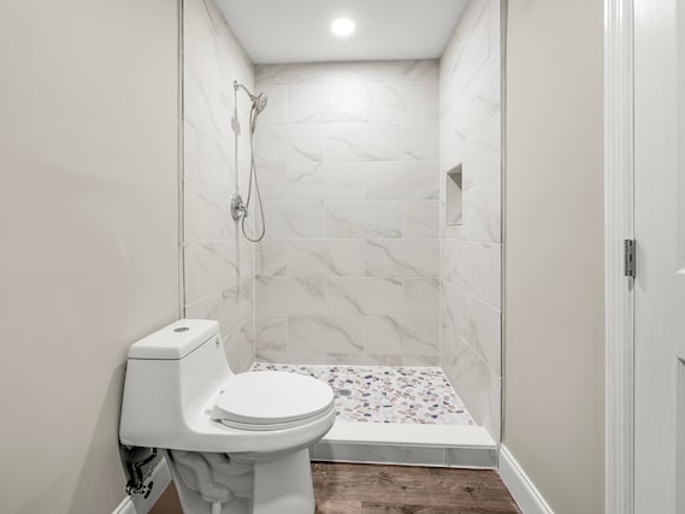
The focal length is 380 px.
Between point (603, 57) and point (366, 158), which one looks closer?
point (603, 57)

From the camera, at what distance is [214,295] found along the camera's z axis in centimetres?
206

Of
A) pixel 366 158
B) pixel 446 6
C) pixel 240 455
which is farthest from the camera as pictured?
pixel 366 158

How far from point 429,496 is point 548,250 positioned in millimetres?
1097

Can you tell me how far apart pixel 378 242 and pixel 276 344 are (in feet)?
3.59

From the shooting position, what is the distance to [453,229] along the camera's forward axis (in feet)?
7.89

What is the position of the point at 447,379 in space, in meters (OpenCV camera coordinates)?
(0.71, 0.83, 2.58)

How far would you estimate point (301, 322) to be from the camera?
113 inches

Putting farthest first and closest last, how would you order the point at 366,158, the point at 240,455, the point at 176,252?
the point at 366,158, the point at 176,252, the point at 240,455

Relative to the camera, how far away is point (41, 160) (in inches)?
38.2

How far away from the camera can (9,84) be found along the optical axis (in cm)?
88

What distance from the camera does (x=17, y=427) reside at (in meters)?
0.90

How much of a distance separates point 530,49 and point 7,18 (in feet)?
5.22

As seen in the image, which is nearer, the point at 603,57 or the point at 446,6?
the point at 603,57

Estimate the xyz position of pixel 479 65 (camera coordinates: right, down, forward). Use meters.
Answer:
(0.69, -0.96, 1.90)

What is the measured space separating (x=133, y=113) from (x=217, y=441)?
118 cm

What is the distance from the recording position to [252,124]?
2649 millimetres

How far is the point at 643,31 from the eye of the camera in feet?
2.85

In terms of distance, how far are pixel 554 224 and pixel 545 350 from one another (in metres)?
0.44

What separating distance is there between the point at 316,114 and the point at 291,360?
6.01 ft

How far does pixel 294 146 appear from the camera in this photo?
9.15 ft

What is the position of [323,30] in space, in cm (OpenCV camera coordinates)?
(-12, -140, 235)
